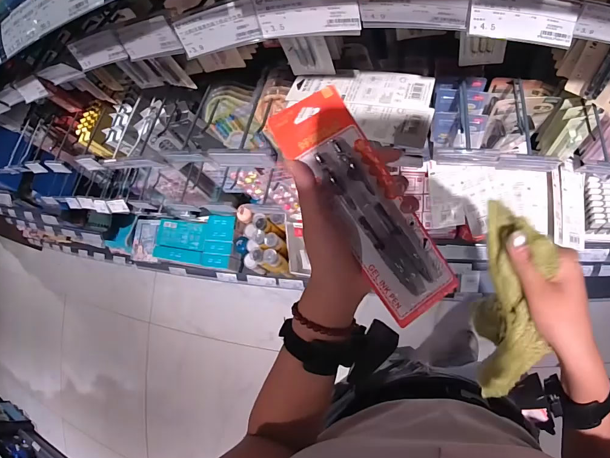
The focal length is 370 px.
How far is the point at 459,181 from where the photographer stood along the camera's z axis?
694 mm

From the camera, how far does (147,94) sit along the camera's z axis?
0.714m

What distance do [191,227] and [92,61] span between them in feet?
3.709

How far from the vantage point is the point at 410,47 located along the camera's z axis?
55.7cm

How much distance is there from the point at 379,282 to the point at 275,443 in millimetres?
208

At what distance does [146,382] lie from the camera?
5.157ft

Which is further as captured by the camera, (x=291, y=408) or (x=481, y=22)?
(x=291, y=408)

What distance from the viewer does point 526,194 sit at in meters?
0.624

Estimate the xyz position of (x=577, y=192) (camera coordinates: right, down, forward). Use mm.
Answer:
(532, -70, 590)

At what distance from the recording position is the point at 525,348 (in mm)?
252

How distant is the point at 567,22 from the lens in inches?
7.20

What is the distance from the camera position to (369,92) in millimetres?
480

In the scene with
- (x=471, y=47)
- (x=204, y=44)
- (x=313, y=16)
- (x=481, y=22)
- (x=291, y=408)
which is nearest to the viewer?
(x=481, y=22)

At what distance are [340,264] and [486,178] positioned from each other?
51.3 centimetres

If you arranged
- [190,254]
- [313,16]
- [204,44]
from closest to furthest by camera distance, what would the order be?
[313,16]
[204,44]
[190,254]

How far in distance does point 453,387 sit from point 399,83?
398mm

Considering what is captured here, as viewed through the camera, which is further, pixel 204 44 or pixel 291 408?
pixel 291 408

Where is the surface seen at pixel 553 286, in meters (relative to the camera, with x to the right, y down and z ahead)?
(0.187, 0.048, 0.236)

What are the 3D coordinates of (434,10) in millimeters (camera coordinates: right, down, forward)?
(83, -153, 216)

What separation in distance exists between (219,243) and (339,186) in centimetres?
113.1

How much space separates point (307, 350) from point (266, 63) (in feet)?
1.652

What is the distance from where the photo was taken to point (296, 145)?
30.8 centimetres

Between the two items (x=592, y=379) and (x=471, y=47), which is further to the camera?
(x=471, y=47)
